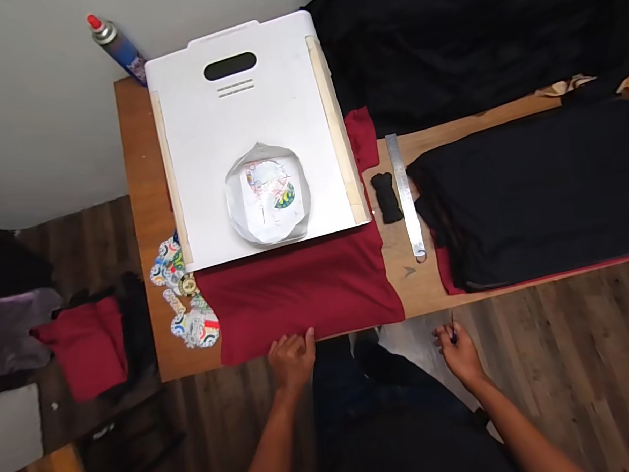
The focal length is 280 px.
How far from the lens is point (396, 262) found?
70.0 cm

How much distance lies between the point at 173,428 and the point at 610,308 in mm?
2233

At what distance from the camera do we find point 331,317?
0.687 meters

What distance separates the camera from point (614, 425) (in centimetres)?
127.1

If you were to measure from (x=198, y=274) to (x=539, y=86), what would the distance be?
967 mm

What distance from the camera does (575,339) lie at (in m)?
1.335

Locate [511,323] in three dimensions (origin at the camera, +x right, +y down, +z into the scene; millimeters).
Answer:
(981, 433, 1375)

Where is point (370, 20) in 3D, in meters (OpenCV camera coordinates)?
(0.108, -0.421, 0.539)

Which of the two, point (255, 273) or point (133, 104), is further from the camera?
point (133, 104)

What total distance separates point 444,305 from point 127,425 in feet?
5.184

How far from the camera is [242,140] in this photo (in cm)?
60.2

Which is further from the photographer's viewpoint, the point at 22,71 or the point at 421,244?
the point at 22,71

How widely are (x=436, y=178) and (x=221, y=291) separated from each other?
580 millimetres

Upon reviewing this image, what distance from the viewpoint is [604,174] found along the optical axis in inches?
21.74

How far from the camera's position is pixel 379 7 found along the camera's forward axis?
0.517 m

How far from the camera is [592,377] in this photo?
1.311 m

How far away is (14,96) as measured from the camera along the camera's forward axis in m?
1.280

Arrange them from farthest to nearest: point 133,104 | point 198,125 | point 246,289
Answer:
point 133,104 > point 246,289 > point 198,125

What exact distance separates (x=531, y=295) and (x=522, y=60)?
1.191 meters

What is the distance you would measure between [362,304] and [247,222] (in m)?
0.343

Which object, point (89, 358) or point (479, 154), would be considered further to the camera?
point (89, 358)

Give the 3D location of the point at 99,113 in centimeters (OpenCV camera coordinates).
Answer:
(-126.5, -71.7, 162.7)

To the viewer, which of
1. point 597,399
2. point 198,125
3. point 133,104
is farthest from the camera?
point 597,399
